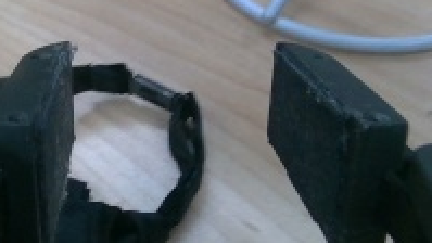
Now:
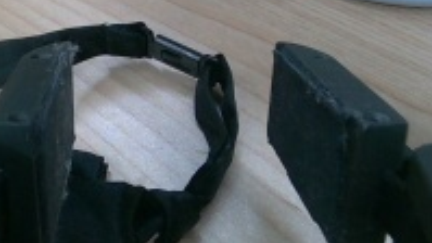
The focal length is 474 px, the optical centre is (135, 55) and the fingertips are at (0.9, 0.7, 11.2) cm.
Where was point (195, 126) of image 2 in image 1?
[168, 156]
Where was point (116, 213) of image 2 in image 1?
[95, 228]
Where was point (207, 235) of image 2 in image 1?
out of view
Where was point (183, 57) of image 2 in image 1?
[159, 94]
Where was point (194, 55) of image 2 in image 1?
[168, 93]
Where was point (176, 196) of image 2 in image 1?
[149, 217]
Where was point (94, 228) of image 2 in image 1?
[76, 242]
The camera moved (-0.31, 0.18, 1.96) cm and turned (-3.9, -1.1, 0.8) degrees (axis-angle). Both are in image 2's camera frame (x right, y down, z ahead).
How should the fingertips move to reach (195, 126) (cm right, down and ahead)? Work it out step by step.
Match in image 1: (168, 156)
Lens distortion: small
With the camera's turn undone = (168, 156) rotated by (3.9, 1.1, -0.8) degrees = (178, 122)
Disparity in x = 178 - 195 = -17 px
Pixels from centre = 178 - 135 = 43 px
Depth = (focal length * move right - pixels from centre * move ahead) / disparity = (474 * (-0.31) - 43 * 1.96) / (-17) = (-146.94 - 84.28) / (-17) = -231.22 / (-17) = 13.6 cm
Right of the camera = (x - centre x) * depth / focal length = (195 - 135) * 13.6 / 474 = 1.7 cm
Down from the camera = (y - centre y) * depth / focal length = (126 - 55) * 13.6 / 474 = 2.0 cm
From the fingertips = (right, down, depth) - fingertips = (1.7, 2.0, 13.6) - (0.9, 0.7, 11.2) = (0.8, 1.3, 2.4) cm
Between the fingers? no
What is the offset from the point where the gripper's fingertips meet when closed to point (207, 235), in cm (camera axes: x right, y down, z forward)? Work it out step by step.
Match in image 1: out of view, so can't triangulate
Estimated depth: about 12.3 cm
Right of the camera = (x - centre x) * depth / focal length = (207 - 135) * 12.3 / 474 = 1.9 cm
Down from the camera = (y - centre y) * depth / focal length = (235 - 55) * 12.3 / 474 = 4.7 cm
From the fingertips = (right, down, depth) - fingertips = (1.9, 4.7, 12.3) - (0.9, 0.7, 11.2) = (1.0, 4.0, 1.1) cm
Between the fingers? no
